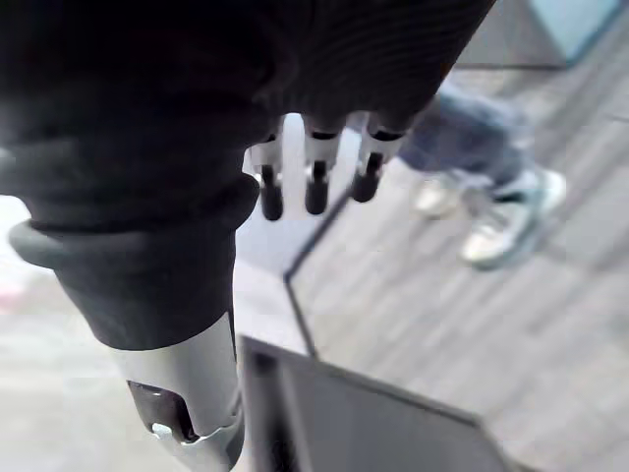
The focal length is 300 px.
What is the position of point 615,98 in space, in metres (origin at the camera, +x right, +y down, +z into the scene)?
(0.615, -0.299, 0.573)

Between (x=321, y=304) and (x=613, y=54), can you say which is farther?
(x=321, y=304)

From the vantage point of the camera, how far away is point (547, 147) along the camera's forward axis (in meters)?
0.661

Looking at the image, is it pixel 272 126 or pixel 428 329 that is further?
pixel 428 329

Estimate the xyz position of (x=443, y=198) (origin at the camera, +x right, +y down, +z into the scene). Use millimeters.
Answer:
(397, -147, 861)

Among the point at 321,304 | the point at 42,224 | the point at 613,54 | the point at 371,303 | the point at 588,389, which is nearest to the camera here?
the point at 42,224

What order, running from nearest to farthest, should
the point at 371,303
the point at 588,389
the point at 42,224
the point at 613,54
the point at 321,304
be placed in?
the point at 42,224, the point at 588,389, the point at 613,54, the point at 371,303, the point at 321,304

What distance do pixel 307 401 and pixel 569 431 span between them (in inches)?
19.35

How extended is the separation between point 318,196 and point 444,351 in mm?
687

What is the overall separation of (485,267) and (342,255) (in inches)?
22.87

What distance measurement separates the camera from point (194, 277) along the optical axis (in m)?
0.063

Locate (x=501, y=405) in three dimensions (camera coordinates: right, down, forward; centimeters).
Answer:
(37.1, 29.8, 56.4)

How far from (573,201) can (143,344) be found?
30.51 inches

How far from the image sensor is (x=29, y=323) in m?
0.639

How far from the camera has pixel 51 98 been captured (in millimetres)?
37

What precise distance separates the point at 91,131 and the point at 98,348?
817 millimetres

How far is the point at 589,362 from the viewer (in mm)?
478

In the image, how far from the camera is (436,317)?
0.749 m

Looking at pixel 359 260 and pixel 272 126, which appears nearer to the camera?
pixel 272 126

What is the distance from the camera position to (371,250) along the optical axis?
105.5 centimetres

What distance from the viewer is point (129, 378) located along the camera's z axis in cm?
7.6

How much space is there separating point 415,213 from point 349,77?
0.934 meters

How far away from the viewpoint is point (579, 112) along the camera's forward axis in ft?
2.054
